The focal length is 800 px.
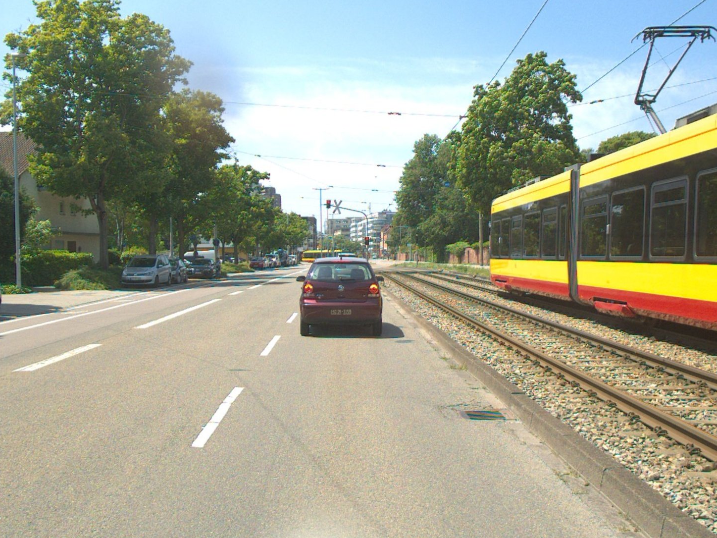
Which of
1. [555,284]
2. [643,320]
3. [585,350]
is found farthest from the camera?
[555,284]

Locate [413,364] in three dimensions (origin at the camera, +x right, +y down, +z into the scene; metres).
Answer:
(0.79, 1.32, 11.60)

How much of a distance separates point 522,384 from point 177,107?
157 ft

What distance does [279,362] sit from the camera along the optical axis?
11737mm

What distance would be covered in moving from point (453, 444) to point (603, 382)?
12.8ft

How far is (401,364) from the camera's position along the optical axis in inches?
459

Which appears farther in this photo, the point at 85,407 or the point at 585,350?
the point at 585,350

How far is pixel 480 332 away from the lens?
16.2 meters

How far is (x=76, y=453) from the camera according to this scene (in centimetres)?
625

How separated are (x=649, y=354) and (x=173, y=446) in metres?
7.55

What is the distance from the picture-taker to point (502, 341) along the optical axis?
14.1 m

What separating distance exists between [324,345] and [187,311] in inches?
350

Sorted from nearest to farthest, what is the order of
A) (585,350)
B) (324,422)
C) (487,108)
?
(324,422) → (585,350) → (487,108)

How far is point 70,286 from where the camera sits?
39527mm

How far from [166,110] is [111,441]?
49916mm

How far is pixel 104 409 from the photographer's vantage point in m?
7.94

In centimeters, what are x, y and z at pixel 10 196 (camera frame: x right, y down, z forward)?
(-1642, -325, 3746)

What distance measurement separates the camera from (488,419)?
7951 millimetres

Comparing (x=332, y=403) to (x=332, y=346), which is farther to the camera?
(x=332, y=346)

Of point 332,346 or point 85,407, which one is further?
point 332,346

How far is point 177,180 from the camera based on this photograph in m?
53.5

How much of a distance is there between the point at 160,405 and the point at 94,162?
3629 centimetres

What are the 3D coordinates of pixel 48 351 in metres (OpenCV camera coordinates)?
(-5.13, 1.30, 13.18)
